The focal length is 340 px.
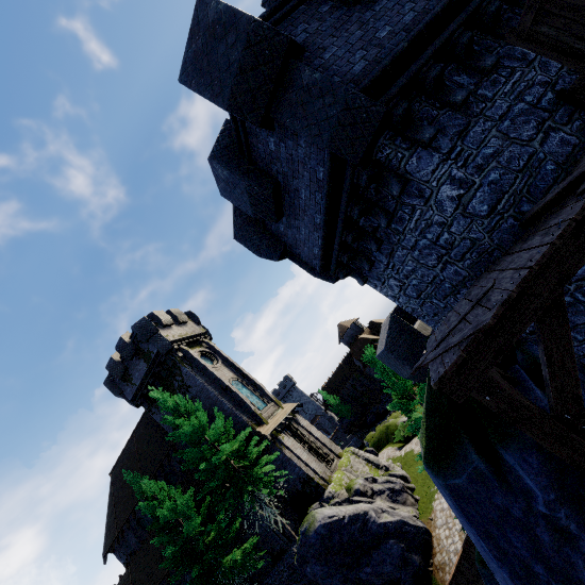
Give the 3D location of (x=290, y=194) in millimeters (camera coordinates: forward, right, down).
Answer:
(7823, -41, -2224)

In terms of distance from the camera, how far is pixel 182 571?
19281 millimetres

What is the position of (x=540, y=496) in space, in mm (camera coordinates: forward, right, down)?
(4894, 3609, 2968)

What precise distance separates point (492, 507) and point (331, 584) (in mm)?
17947

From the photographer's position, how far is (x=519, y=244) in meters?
5.06

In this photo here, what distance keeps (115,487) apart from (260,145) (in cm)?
3892

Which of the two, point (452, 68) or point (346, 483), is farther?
point (346, 483)

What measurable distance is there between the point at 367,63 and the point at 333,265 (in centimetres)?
477

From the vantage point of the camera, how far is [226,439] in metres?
21.5

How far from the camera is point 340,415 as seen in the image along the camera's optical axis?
210 ft

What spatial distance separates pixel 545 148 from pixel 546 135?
271 millimetres

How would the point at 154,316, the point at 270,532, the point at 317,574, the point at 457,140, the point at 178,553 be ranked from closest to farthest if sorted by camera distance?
1. the point at 457,140
2. the point at 317,574
3. the point at 178,553
4. the point at 270,532
5. the point at 154,316

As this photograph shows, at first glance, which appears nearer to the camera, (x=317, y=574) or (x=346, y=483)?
(x=317, y=574)

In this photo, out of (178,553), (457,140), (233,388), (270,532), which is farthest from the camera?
(233,388)

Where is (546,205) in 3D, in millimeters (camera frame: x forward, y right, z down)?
(4492, 3281, -1114)

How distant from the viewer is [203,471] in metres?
19.1

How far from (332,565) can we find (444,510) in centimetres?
751

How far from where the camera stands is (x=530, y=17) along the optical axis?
480cm

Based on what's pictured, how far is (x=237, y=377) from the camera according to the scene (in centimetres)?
3054

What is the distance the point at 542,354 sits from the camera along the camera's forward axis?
148 inches

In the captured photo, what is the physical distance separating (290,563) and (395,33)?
26.5 meters

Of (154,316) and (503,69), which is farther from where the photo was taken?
(154,316)

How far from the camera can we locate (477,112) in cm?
583
